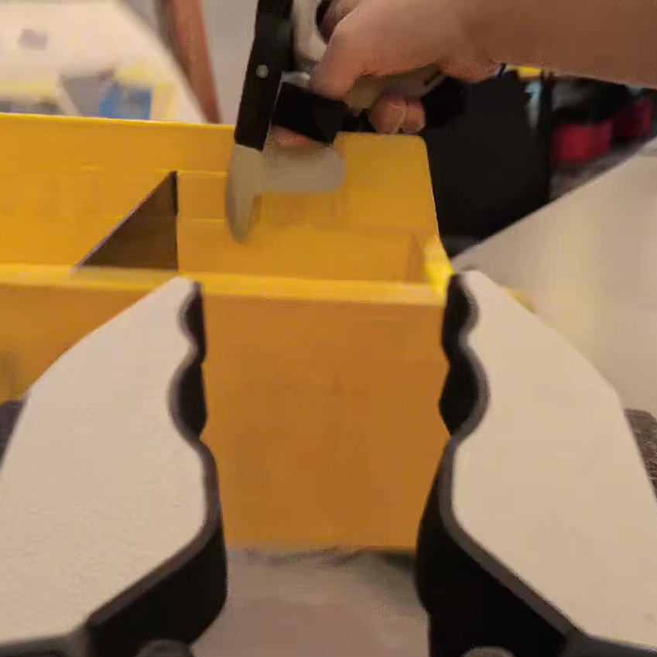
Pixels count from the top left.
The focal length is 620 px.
Input: Do you think pixel x=189, y=610 or pixel x=500, y=187 is closer to the camera?
A) pixel x=500, y=187 B) pixel x=189, y=610
Output: B
Input: Who's closer to the camera, pixel x=313, y=352 or pixel x=374, y=484?
A) pixel x=374, y=484 B) pixel x=313, y=352
Output: B
Input: How much distance separates the camera from pixel x=259, y=379?
A) 17.4 cm B) 52.7 cm C) 30.3 cm D) 91.7 cm
Output: A
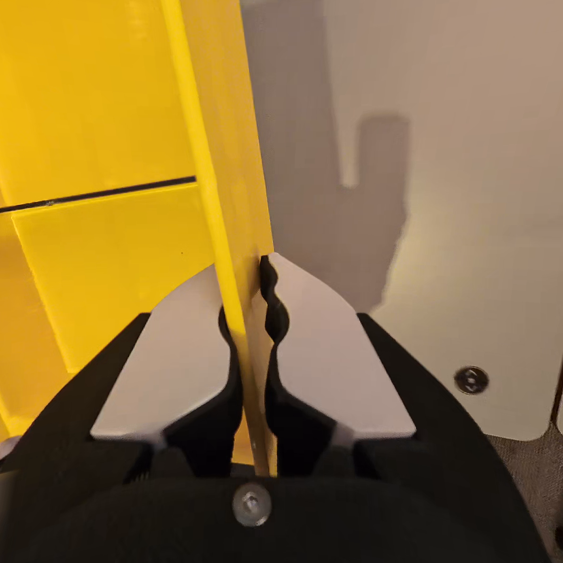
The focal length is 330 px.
Input: Do you think pixel x=245, y=275 or pixel x=48, y=175 is closer to the camera?
A) pixel x=48, y=175 B) pixel x=245, y=275
Output: B
Input: Who's closer to the camera, pixel x=43, y=41 or pixel x=346, y=179?
A) pixel x=43, y=41 B) pixel x=346, y=179
Output: A
Input: How much distance separates the camera from pixel x=535, y=413?
A) 24.0 cm B) 59.2 cm C) 37.7 cm
Output: C
